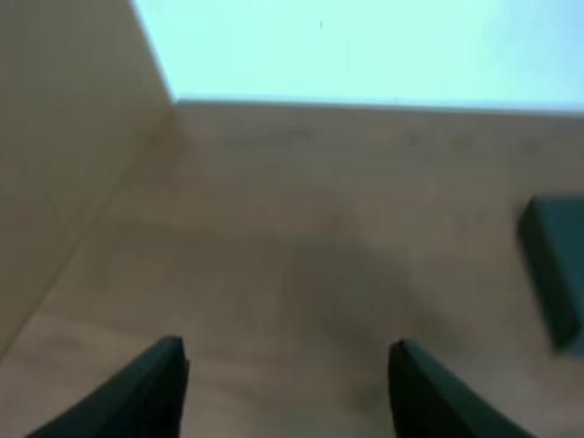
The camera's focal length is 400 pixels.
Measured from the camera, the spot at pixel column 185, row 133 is 83.4 cm away.
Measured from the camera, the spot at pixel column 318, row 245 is 60.3 cm away.
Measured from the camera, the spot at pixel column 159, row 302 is 57.6 cm away.
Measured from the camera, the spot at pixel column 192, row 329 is 54.2 cm away.
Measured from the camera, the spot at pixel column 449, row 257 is 56.1 cm away.
